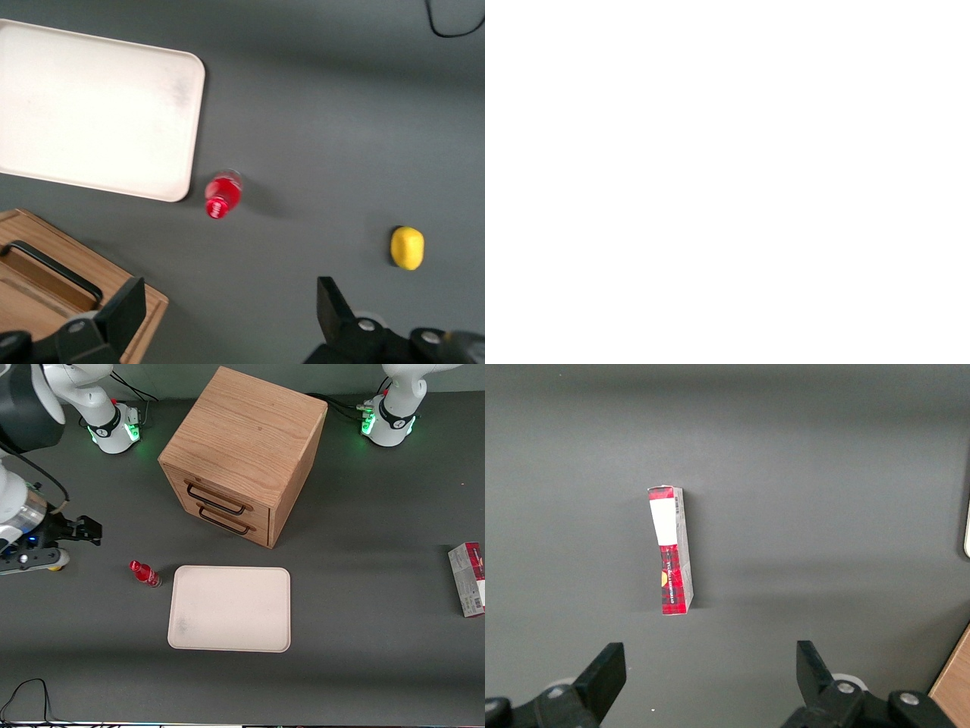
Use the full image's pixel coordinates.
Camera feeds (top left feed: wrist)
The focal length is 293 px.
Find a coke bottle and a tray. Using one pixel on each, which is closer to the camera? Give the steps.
Coke bottle: pixel (221, 195), depth ≈ 38.8 cm
Tray: pixel (91, 106), depth ≈ 52.3 cm
Compare the depths: 38.8 < 52.3
Closer: coke bottle
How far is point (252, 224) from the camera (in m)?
0.56
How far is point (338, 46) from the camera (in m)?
0.51
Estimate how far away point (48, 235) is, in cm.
53.4
